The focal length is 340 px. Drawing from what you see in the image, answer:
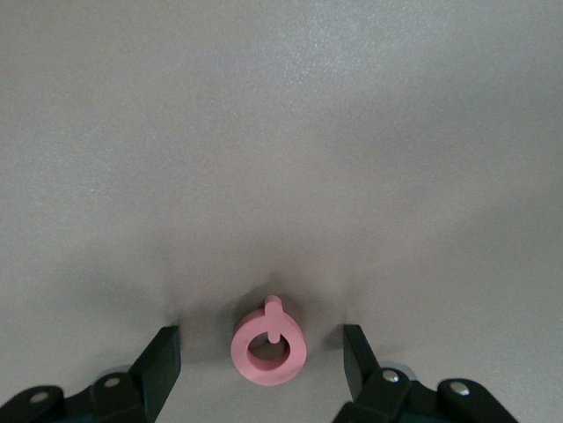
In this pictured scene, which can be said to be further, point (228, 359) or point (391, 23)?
point (228, 359)

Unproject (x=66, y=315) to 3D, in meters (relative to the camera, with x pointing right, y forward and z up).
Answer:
(-0.100, 0.155, -0.047)

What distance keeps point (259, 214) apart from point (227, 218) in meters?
0.014

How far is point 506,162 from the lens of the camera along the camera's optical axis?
0.145 meters

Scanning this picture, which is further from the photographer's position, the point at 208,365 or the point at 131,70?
the point at 208,365

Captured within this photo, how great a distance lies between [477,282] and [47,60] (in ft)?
0.679

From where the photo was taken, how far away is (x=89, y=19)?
0.443 ft

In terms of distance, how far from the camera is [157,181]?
0.477 feet

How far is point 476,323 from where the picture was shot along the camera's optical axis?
0.513ft

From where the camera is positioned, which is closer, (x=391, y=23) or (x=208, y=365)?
(x=391, y=23)

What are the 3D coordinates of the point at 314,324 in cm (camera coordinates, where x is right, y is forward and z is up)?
(1.4, 15.6, -5.1)

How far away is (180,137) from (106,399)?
0.097 m

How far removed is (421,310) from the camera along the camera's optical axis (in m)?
0.155

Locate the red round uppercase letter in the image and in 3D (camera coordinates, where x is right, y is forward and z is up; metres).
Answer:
[268,348], at (-0.007, 0.158, -0.063)

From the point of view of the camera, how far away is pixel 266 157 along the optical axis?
14.4 centimetres

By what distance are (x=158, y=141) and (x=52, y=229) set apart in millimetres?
62

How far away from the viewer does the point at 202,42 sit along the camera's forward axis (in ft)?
0.448

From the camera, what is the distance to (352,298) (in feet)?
0.506
